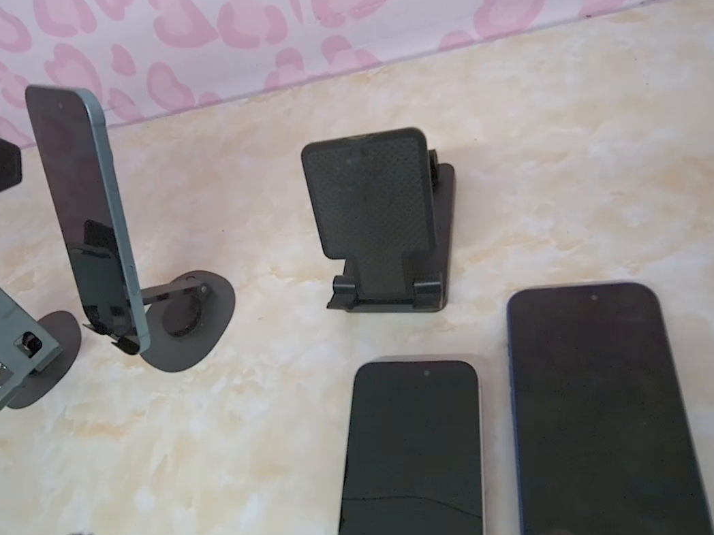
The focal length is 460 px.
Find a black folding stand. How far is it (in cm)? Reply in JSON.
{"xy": [377, 214], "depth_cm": 25.4}
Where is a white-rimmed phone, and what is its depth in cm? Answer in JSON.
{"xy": [413, 526], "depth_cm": 21.9}
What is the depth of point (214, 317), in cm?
34.7
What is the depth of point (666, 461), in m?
0.197
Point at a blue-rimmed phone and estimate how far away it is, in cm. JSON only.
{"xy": [611, 455], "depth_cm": 20.6}
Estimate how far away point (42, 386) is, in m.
0.375
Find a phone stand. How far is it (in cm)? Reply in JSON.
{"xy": [190, 320], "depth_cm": 34.8}
